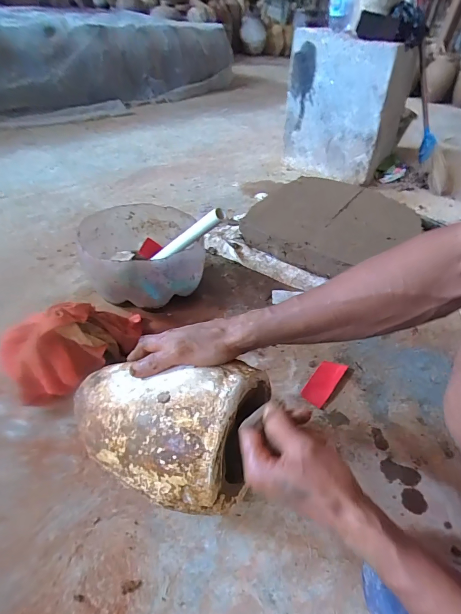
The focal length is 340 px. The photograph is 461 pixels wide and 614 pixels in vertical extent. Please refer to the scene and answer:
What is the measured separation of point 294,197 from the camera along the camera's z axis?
92.8 centimetres

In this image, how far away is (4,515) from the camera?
411 millimetres

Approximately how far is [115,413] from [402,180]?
4.313 ft

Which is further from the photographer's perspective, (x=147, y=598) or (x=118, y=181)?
(x=118, y=181)

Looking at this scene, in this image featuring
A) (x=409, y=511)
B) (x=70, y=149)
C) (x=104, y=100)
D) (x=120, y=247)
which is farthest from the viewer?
(x=104, y=100)

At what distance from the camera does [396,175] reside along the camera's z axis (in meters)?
1.270

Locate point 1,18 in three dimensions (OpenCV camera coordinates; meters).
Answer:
(-0.962, -1.209, 1.670)

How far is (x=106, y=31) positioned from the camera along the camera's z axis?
184.5cm

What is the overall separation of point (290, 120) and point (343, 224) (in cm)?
66.9

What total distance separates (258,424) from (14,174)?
126.1 cm

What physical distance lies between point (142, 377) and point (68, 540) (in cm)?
22.0

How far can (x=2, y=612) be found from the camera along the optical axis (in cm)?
33.8

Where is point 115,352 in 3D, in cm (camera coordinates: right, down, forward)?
(-18.1, 7.6, 54.8)

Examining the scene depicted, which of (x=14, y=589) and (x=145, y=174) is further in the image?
(x=145, y=174)

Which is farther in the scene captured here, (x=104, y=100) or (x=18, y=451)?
(x=104, y=100)

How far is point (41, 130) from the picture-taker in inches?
63.28

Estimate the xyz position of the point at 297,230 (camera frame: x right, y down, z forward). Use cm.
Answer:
(16.3, -17.8, 81.5)

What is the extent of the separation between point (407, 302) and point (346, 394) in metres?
0.277

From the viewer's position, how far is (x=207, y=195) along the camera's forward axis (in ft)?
3.782

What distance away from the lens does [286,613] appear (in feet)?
1.058

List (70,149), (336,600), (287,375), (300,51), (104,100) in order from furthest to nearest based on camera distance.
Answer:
(104,100) → (70,149) → (300,51) → (287,375) → (336,600)

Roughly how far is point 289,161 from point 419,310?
1179 millimetres

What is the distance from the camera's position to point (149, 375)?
378mm
